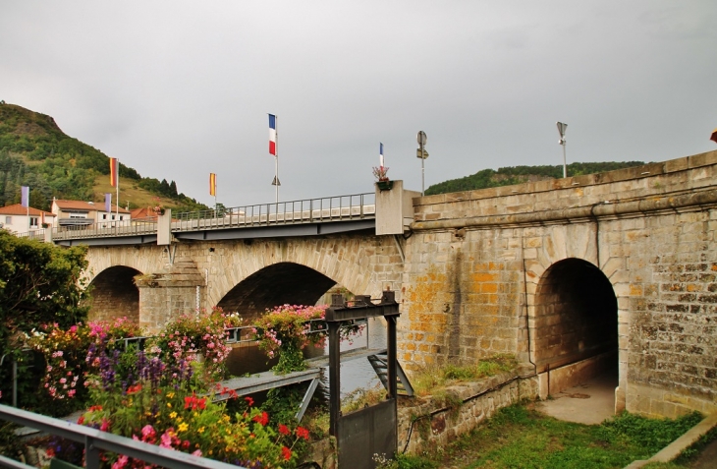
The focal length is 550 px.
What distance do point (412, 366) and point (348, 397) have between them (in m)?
2.73

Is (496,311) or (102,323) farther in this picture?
(496,311)

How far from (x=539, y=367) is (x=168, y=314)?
16987 millimetres

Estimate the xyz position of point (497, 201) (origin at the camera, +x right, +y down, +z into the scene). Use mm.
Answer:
(3388, -814, 13445)

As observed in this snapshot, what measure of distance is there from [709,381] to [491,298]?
4.86 m

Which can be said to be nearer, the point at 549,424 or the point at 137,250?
the point at 549,424

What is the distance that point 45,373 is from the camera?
276 inches

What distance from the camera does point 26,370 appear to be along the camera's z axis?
679 centimetres

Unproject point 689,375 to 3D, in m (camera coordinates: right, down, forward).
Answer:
(5.85, 2.48, 9.74)

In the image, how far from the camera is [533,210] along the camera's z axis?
41.7 ft

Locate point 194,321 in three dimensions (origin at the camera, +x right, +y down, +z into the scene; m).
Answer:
(-2.63, 1.39, 8.88)

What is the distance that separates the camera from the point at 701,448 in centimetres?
791

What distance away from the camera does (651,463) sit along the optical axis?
23.6ft

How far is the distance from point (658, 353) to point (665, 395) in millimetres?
750

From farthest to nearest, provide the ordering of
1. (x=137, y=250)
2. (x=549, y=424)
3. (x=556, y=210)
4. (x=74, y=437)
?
(x=137, y=250)
(x=556, y=210)
(x=549, y=424)
(x=74, y=437)

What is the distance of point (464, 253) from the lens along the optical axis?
14047 millimetres

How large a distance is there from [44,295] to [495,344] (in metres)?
9.42

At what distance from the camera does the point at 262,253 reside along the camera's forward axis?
2233 cm

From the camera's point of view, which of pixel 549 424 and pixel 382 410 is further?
pixel 549 424

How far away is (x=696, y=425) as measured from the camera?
881 centimetres

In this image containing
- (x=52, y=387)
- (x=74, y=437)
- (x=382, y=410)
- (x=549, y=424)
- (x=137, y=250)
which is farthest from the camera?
(x=137, y=250)

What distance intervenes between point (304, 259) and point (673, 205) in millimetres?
12792

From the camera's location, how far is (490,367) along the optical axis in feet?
38.3
